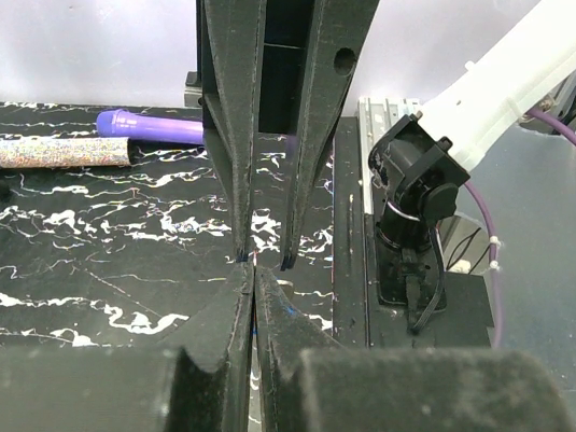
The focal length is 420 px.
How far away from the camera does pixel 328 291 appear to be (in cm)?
46.5

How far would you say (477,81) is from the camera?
38.4cm

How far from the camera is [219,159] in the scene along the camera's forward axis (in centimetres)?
19.1

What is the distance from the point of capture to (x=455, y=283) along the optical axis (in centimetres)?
47.5

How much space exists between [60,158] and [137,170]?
4.17 inches

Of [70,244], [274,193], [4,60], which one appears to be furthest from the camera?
[4,60]

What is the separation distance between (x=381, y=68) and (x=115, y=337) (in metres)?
0.545

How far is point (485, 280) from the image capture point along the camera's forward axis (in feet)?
1.573

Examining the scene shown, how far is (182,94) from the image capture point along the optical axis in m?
0.706

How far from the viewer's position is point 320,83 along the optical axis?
0.152 meters

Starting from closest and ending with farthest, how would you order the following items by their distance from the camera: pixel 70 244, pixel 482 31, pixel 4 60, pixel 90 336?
pixel 90 336, pixel 70 244, pixel 482 31, pixel 4 60

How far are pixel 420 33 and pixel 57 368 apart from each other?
0.694 meters

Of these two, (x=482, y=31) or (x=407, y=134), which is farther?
(x=482, y=31)

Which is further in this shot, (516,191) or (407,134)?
(516,191)

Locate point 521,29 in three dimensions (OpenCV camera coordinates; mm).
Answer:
(195, -156, 365)

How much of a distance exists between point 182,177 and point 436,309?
0.365 m

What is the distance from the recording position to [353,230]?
53.0 centimetres

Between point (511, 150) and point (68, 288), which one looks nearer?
point (68, 288)

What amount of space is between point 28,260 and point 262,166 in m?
0.323

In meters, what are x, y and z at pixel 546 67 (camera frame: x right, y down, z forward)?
(0.210, -0.121, 0.357)

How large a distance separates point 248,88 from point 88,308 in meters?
0.380

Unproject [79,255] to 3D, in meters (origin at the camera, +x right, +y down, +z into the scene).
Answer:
(-0.250, 0.048, 0.486)

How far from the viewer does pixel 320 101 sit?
0.155 m
